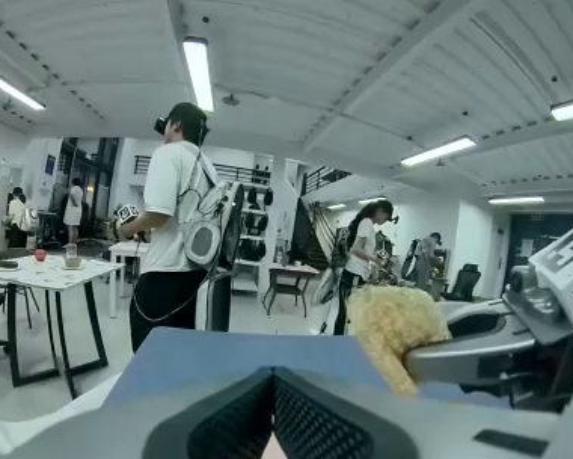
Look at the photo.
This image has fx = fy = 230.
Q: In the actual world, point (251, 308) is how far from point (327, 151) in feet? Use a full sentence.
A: The estimated distance from point (327, 151) to point (251, 308) is 9.8 feet.
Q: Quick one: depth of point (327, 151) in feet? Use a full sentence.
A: Looking through the camera, point (327, 151) is about 13.3 feet away.
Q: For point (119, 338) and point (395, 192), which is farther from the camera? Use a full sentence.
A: Between point (119, 338) and point (395, 192), the more distant from the lens is point (395, 192).
